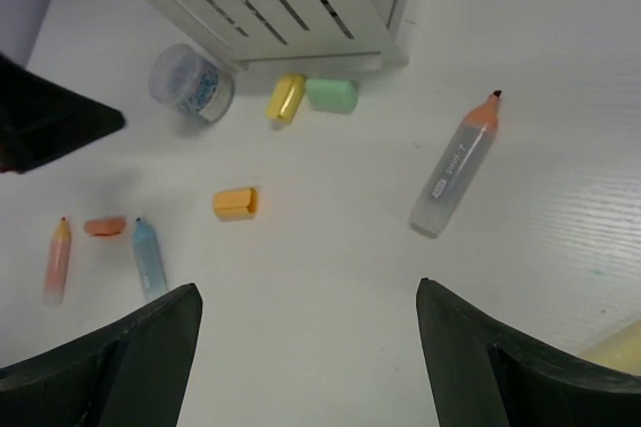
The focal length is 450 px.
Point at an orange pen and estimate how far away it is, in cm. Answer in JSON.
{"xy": [57, 265], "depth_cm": 49.9}
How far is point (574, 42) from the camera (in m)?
0.28
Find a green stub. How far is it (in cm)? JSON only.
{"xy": [330, 94], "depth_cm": 35.2}
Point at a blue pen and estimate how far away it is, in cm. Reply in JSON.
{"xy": [146, 248], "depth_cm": 42.7}
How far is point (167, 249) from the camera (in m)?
0.43
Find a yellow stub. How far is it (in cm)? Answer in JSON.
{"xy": [288, 94], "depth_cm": 37.8}
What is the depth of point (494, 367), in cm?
8.3
